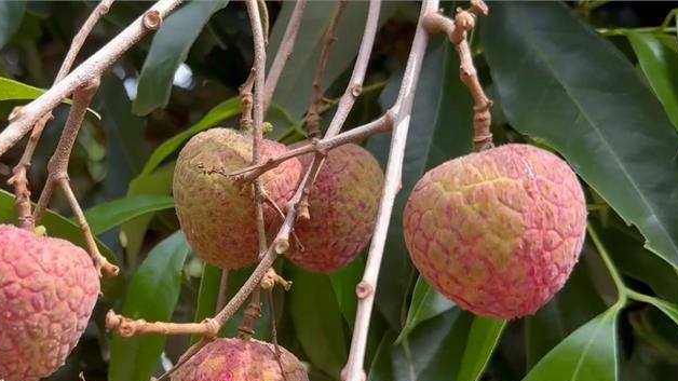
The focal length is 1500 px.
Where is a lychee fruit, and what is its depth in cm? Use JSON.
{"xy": [496, 229], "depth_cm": 26.5}
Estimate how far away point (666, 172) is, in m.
0.32
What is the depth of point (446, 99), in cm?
35.5
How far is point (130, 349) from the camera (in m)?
0.36
